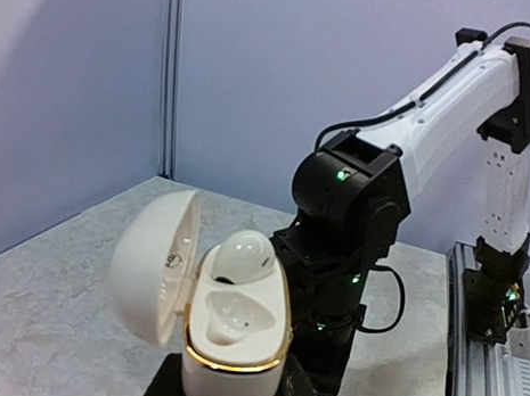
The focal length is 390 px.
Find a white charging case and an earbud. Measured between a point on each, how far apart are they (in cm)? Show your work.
White charging case: at (237, 332), depth ≈ 7.0 cm
Earbud: at (245, 256), depth ≈ 8.0 cm
Offset in the image plane ≈ 1.3 cm
Depth offset = 8.0 − 7.0 = 1.0 cm
Total distance = √(offset in the image plane² + depth offset²) = √(1.3² + 1.0²) = 1.6 cm
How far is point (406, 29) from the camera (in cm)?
66.6
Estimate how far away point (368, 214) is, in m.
0.247
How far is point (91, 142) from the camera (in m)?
0.771
